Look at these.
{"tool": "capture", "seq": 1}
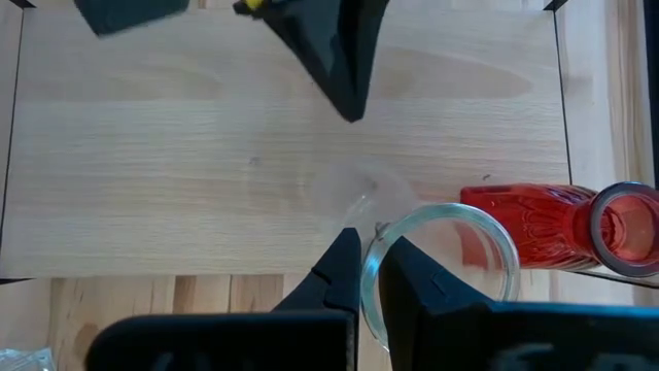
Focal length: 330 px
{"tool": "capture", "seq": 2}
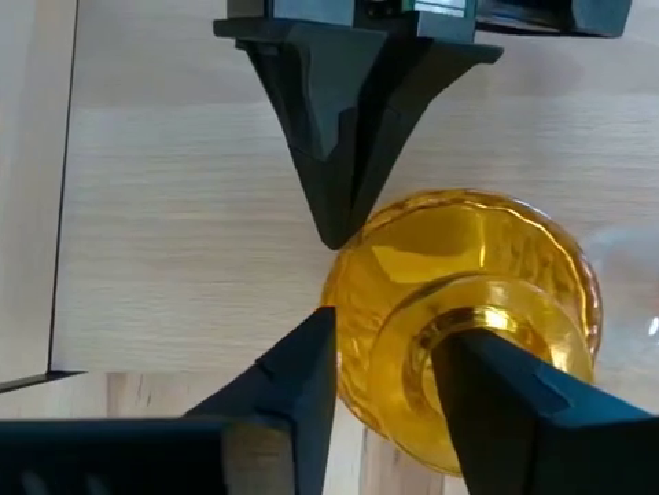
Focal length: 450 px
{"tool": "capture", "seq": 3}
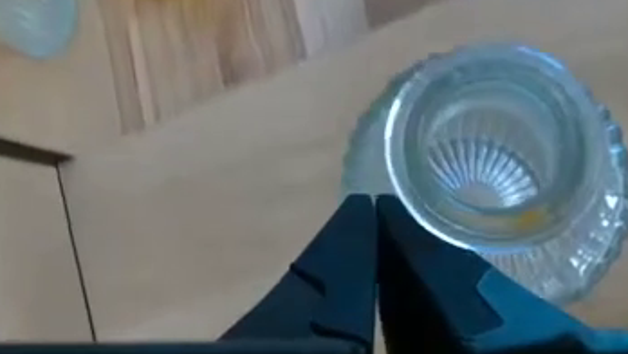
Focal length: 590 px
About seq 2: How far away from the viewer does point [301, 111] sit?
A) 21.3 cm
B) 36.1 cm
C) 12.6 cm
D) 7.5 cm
C) 12.6 cm
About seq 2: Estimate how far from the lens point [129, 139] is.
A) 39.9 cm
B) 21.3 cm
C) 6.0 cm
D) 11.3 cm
B) 21.3 cm
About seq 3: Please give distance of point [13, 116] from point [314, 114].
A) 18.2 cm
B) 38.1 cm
A) 18.2 cm
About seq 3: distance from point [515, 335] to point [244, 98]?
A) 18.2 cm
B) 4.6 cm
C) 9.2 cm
A) 18.2 cm
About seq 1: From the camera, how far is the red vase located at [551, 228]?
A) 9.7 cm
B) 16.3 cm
B) 16.3 cm
